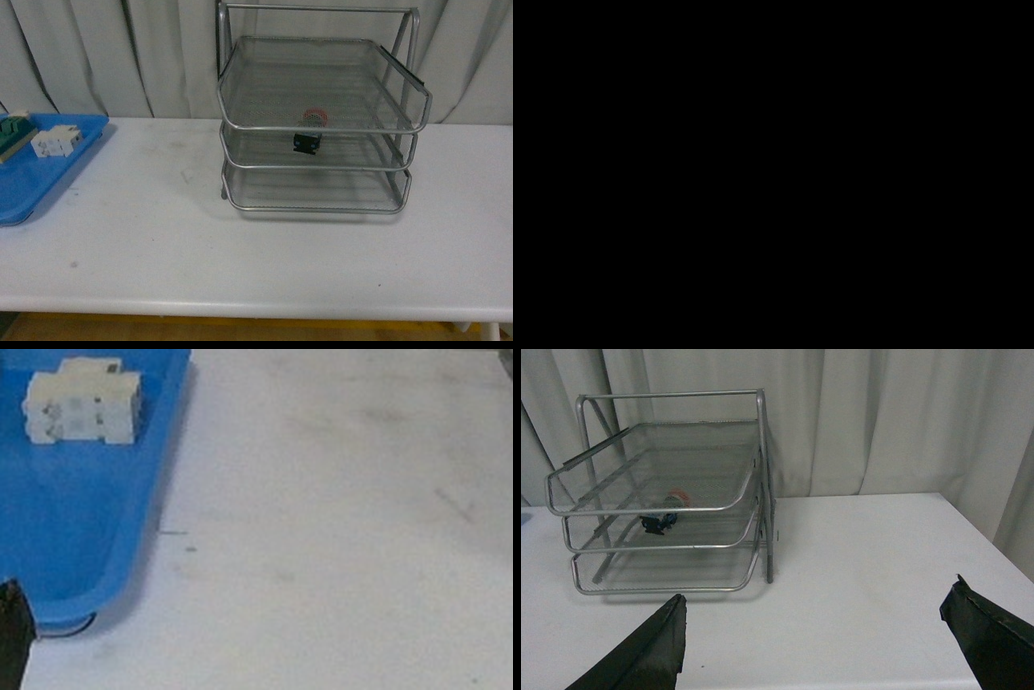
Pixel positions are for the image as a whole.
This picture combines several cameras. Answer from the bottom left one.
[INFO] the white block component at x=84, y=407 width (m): 0.080
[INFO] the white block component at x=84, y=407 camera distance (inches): 22.5
